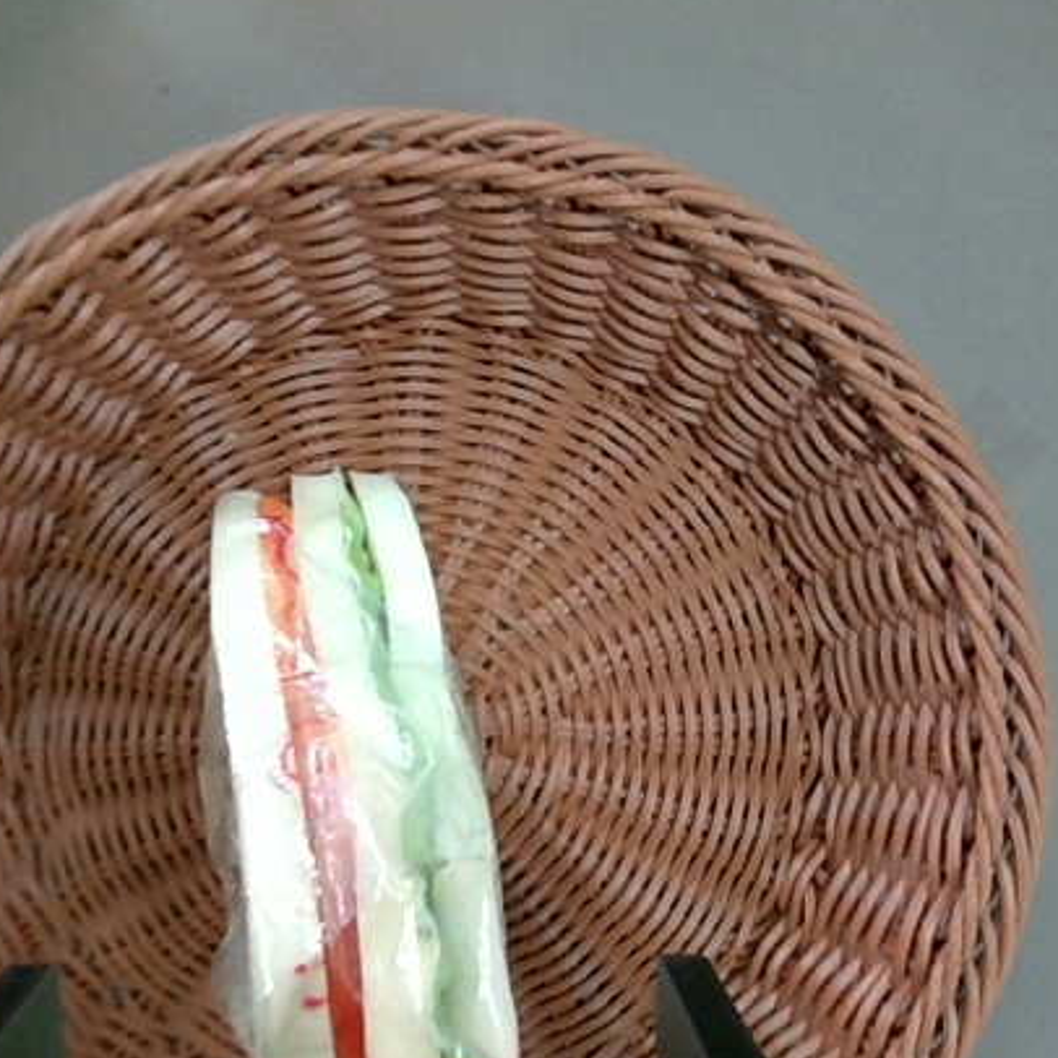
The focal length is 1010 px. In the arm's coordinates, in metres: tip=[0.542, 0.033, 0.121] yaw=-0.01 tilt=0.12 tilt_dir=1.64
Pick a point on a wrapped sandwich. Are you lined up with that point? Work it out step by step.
Wrapped sandwich: at (350, 835)
Going straight down, the gripper lands at: (359, 896)
Gap right in the picture ~ -0.002 m
Gap up in the picture ~ 0.009 m
Picture right, in the arm's axes = (cos(yaw), sin(yaw)) = (cos(-0.01), sin(-0.01)) = (1.000, -0.010)
Picture up, in the arm's axes = (-sin(yaw), cos(yaw)) = (0.010, 1.000)
Move = gap right * picture right + gap up * picture up = -0.002 * (1.000, -0.010) + 0.009 * (0.010, 1.000) = (-0.002, 0.009) m
Target = tip + move = (0.542, 0.033) + (-0.002, 0.009) = (0.540, 0.042) m
Length of the move = sqrt((-0.002)**2 + 0.009**2) = 0.009 m
Lined up (within 0.02 m)? 0.009 < 0.02, so yes
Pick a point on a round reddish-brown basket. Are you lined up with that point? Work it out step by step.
Round reddish-brown basket: at (757, 590)
Going straight down, the gripper lands at: (359, 896)
Gap right in the picture ~ 0.101 m
Gap up in the picture ~ 0.050 m
Picture right, in the arm's axes = (cos(yaw), sin(yaw)) = (cos(-0.01), sin(-0.01)) = (1.000, -0.010)
Picture up, in the arm's axes = (-sin(yaw), cos(yaw)) = (0.010, 1.000)
Move = gap right * picture right + gap up * picture up = 0.101 * (1.000, -0.010) + 0.050 * (0.010, 1.000) = (0.102, 0.049) m
Target = tip + move = (0.542, 0.033) + (0.102, 0.049) = (0.644, 0.082) m
Length of the move = sqrt(0.102**2 + 0.049**2) = 0.113 m
Lined up (within 0.02 m)? 0.113 >= 0.02, so no
